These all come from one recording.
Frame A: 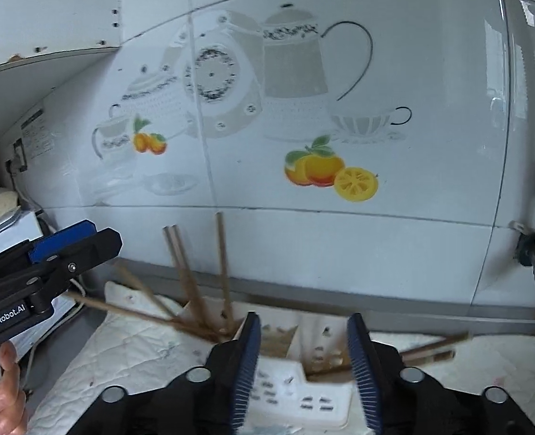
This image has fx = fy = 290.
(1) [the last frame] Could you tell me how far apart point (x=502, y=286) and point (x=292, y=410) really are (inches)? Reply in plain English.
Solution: About 11.5in, straight-line.
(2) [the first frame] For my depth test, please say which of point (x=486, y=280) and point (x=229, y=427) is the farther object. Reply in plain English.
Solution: Point (x=486, y=280) is deeper.
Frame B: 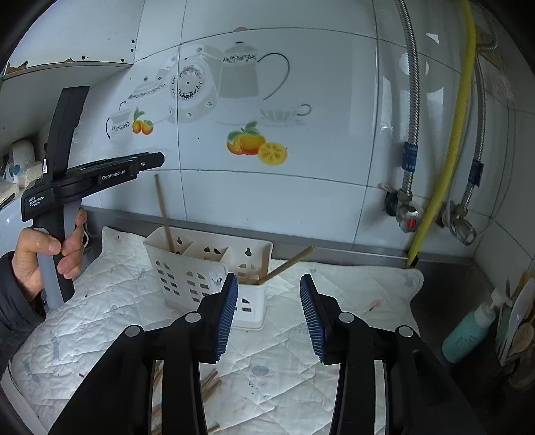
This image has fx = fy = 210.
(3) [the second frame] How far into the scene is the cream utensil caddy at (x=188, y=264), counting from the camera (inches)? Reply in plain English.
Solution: The depth is 10.3in.
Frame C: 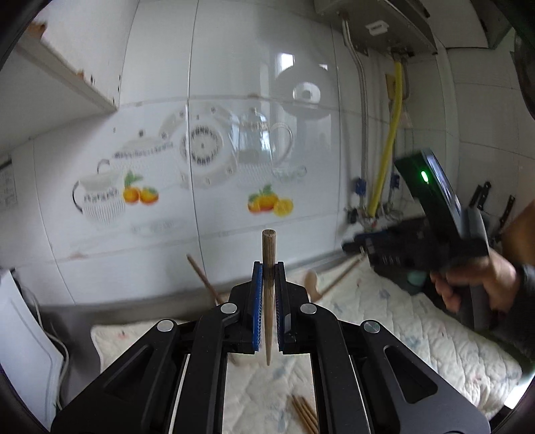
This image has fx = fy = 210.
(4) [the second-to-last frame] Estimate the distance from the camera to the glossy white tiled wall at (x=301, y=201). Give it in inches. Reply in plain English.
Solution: I'd estimate 13.3in.
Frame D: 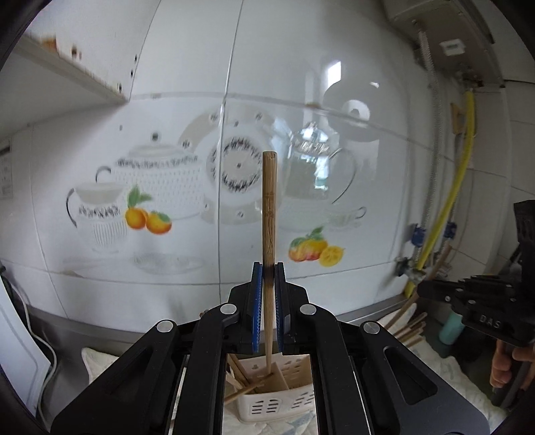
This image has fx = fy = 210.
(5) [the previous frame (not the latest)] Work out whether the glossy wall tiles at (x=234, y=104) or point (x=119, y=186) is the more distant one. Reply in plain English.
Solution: the glossy wall tiles at (x=234, y=104)
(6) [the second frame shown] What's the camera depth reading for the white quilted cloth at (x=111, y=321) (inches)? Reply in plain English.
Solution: Roughly 11.1in from the viewpoint.
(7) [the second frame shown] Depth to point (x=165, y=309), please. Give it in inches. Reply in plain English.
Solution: 13.2in from the camera.
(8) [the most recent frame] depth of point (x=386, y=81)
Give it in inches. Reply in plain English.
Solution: Maybe 10.4in.
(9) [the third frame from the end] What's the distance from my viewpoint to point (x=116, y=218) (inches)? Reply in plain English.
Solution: Looks like 17.2in.
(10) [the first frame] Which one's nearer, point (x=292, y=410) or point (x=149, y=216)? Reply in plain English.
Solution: I'd say point (x=292, y=410).
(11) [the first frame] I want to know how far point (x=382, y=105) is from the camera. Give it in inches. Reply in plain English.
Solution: Roughly 9.7in from the viewpoint.
